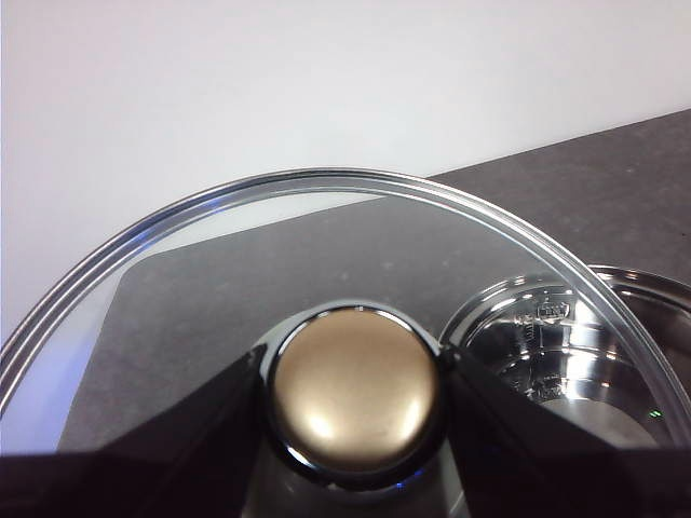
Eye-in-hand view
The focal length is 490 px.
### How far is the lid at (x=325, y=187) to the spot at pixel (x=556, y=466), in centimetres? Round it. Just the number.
13

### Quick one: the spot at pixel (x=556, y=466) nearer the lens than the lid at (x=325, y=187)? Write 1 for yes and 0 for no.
1

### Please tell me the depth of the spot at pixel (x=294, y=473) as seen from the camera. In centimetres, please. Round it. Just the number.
10

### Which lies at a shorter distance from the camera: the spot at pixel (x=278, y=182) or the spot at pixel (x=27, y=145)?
spot at pixel (x=278, y=182)

